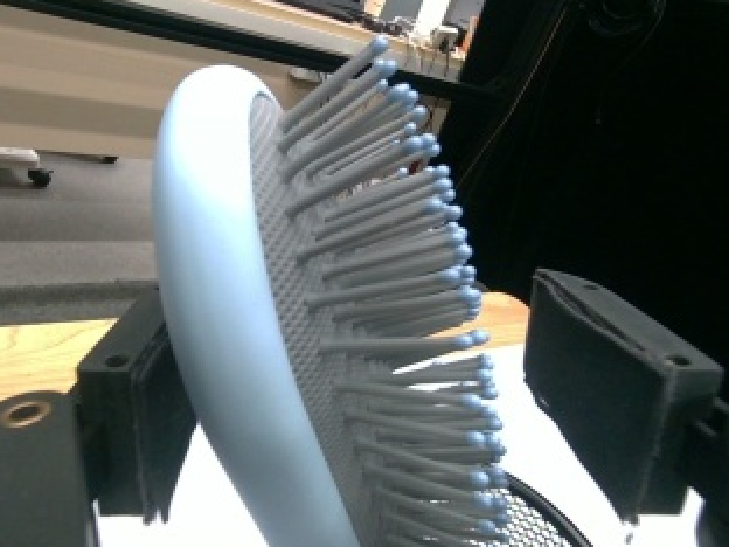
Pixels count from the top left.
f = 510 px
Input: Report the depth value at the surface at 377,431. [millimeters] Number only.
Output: 67
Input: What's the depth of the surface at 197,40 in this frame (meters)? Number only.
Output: 0.840
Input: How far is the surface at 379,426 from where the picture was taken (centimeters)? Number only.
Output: 6.7
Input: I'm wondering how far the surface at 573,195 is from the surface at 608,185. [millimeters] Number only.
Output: 98
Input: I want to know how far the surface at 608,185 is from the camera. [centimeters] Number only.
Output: 133.2
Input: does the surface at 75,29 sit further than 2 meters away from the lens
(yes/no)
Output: no
